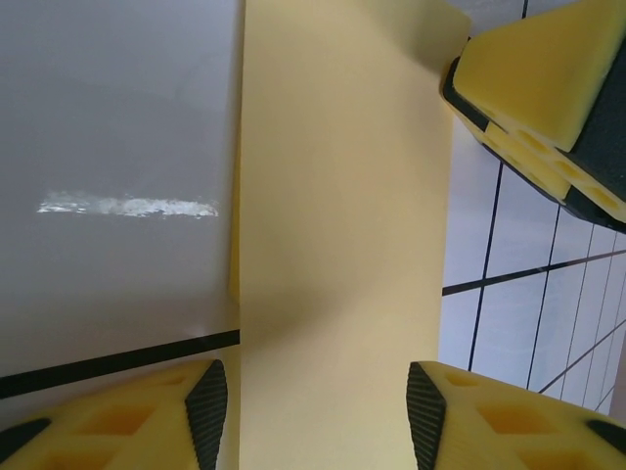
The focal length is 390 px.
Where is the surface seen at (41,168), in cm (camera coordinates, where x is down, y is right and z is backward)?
(-1.2, -4.6, -6.5)

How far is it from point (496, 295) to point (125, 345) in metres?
0.187

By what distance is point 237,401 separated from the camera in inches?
3.99

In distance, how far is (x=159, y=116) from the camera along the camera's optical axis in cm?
7.7

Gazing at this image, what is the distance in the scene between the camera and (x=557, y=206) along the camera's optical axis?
9.80 inches

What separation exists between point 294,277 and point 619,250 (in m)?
0.455

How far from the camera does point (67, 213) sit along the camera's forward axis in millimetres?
69

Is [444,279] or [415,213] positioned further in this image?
[444,279]

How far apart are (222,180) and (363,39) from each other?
0.198ft

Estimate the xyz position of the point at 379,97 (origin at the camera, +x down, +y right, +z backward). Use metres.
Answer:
(-0.043, 0.021, -0.119)

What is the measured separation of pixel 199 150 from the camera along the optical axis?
0.083 m

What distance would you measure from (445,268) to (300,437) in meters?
0.089

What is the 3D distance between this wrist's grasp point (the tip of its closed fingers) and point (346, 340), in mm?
35

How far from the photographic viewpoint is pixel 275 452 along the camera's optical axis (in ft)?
0.373

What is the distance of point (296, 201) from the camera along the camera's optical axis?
0.341 feet

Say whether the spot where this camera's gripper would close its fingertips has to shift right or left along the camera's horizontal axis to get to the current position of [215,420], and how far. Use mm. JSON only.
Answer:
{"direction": "left", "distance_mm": 23}

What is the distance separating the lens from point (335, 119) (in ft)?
0.355

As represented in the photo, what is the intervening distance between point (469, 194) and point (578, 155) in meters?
0.081

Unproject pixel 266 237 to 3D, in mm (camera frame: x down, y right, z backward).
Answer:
(0, -11, -99)

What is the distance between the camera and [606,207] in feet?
0.348

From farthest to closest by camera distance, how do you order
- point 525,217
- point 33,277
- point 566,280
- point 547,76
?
point 566,280
point 525,217
point 547,76
point 33,277

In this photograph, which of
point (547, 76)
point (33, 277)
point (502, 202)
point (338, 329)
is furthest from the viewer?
point (502, 202)

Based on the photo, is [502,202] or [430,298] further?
[502,202]

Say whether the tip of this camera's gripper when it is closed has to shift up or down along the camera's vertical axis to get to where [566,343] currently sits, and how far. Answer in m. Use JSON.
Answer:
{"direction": "down", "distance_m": 0.055}

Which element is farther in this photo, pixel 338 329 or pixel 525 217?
pixel 525 217

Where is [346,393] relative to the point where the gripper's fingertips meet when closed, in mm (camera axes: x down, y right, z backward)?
(19, 11, -38)

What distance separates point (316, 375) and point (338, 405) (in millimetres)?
19
